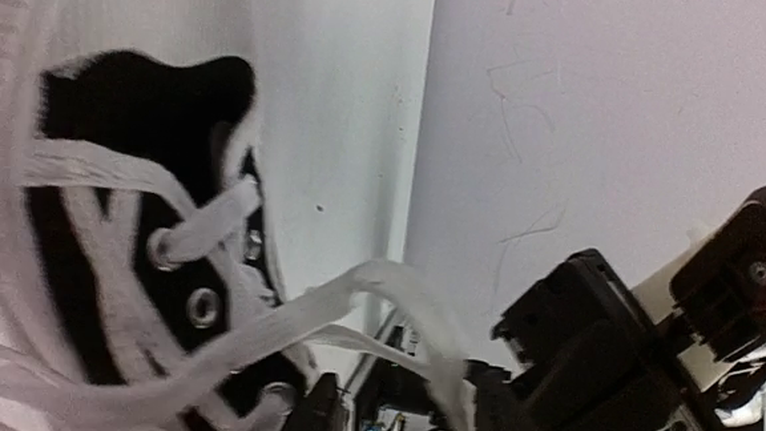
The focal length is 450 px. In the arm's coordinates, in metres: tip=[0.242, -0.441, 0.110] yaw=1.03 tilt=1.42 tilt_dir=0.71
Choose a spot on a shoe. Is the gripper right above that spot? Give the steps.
Shoe: at (161, 353)
Where the gripper would land: (288, 362)
Gap right in the picture ~ -0.013 m
Gap up in the picture ~ 0.025 m
Picture right, in the arm's axes = (cos(yaw), sin(yaw)) = (cos(1.03), sin(1.03)) = (0.515, 0.857)
Picture up, in the arm's axes = (-sin(yaw), cos(yaw)) = (-0.857, 0.515)
Move = gap right * picture right + gap up * picture up = -0.013 * (0.515, 0.857) + 0.025 * (-0.857, 0.515) = (-0.028, 0.002) m
Target = tip + move = (0.242, -0.441) + (-0.028, 0.002) = (0.214, -0.439) m
Distance to move = sqrt((-0.028)**2 + 0.002**2) = 0.028 m
Lined up (within 0.02 m)? 0.028 >= 0.02, so no
